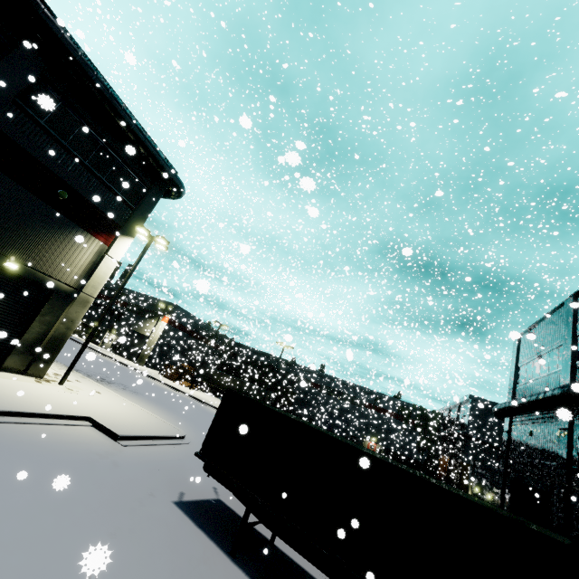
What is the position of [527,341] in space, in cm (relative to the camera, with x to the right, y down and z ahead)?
(1804, 394, 2191)

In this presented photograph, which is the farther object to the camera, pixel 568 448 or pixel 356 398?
pixel 356 398

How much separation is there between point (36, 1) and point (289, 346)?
34092 millimetres

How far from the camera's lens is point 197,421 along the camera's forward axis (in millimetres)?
22562

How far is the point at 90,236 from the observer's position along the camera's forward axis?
16.4 meters

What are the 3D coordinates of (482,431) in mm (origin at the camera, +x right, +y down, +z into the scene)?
(32088, 23521, 48094)

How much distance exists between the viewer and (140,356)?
153 feet

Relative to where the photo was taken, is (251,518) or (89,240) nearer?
(251,518)

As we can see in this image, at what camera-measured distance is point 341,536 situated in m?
4.25

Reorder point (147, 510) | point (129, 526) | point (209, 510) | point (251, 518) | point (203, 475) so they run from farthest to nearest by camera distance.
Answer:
1. point (203, 475)
2. point (251, 518)
3. point (209, 510)
4. point (147, 510)
5. point (129, 526)

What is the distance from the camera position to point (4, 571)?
468 centimetres

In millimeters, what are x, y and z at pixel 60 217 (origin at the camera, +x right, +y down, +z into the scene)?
(-11753, -3686, 14836)

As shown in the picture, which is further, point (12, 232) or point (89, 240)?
point (89, 240)

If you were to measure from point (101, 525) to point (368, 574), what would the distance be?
19.5 ft

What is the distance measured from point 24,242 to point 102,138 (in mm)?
6786

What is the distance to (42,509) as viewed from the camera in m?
6.37

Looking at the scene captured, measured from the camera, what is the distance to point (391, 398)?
5347cm

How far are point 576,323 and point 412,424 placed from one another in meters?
41.7

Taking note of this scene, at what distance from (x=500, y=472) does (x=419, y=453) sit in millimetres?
32608

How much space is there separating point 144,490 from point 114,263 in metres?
13.3

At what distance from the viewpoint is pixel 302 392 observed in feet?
192

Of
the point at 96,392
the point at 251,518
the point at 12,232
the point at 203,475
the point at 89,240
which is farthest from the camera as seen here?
the point at 96,392

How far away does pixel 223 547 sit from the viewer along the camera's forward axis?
7695 mm
